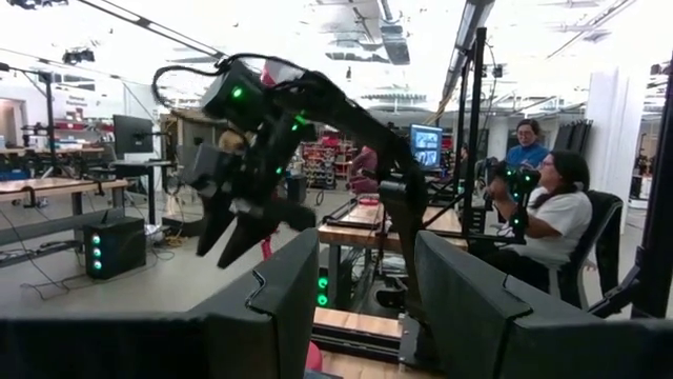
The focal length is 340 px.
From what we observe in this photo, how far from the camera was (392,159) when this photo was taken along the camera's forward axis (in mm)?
574

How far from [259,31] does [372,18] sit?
1619 mm

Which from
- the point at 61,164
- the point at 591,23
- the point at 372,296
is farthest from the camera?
the point at 591,23

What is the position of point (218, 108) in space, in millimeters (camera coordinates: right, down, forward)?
(-139, -97, 393)

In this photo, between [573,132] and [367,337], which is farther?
[573,132]

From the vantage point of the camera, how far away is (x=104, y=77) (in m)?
4.787

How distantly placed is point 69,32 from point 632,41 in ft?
22.205

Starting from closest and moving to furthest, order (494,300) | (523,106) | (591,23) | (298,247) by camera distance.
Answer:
(494,300), (298,247), (591,23), (523,106)

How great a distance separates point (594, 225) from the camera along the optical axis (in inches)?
72.29

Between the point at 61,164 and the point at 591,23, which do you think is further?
the point at 591,23

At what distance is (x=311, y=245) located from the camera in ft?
0.300

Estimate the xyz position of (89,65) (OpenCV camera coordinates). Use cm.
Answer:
(-343.4, -174.8, 465.1)

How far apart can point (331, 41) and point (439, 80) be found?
1703 mm

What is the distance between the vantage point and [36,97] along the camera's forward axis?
4.174 metres

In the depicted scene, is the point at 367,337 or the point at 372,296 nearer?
the point at 367,337

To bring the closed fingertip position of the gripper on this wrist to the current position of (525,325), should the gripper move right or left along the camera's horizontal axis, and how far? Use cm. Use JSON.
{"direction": "right", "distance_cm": 2.0}

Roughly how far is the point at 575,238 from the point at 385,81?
157.78 inches

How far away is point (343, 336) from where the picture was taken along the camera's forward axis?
796mm

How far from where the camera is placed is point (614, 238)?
188.5cm

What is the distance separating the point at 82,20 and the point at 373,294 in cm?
492.7

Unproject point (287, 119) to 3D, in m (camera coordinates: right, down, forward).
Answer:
(-0.065, -0.093, 0.437)

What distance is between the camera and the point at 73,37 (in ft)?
14.344

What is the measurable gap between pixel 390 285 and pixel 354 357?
2.069 metres

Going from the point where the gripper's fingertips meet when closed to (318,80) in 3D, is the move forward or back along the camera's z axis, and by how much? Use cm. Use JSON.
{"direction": "forward", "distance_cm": 34.3}

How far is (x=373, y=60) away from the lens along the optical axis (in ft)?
17.205

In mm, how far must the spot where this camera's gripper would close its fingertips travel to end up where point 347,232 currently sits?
1690

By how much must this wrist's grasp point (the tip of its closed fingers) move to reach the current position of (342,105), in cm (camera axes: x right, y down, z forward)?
(-0.5, -14.1, 37.0)
